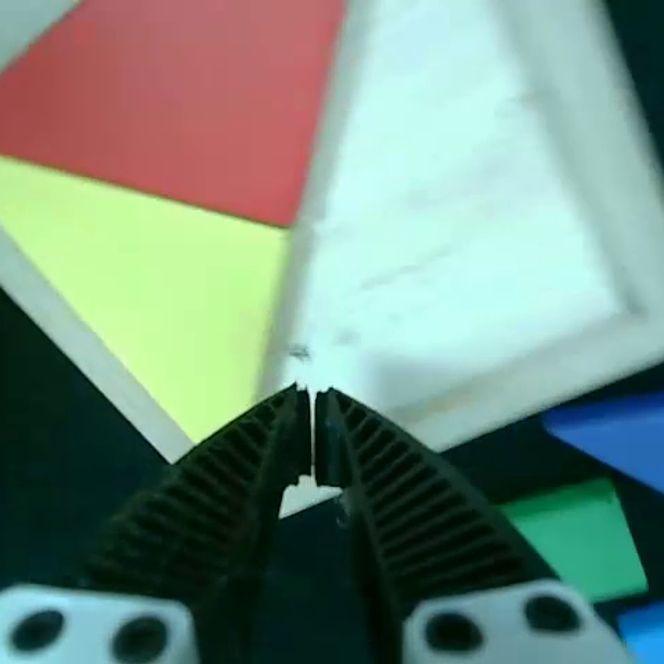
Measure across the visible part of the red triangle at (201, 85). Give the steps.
Physical span ≈ 5.2 cm
Opposite edges: (35, 44), (317, 114)
Span in the image = sqrt((317 - 35)^2 + (114 - 44)^2) = 291 px
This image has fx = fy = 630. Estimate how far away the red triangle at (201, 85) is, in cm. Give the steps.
Depth = focal length * physical span / span in the image = 630 * 5.2 / 291 = 11.3 cm
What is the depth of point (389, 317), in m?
0.14
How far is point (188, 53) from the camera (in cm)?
11.3
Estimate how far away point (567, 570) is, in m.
0.17
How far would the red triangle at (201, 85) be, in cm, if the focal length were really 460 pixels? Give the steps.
Depth = focal length * physical span / span in the image = 460 * 5.2 / 291 = 8.2 cm
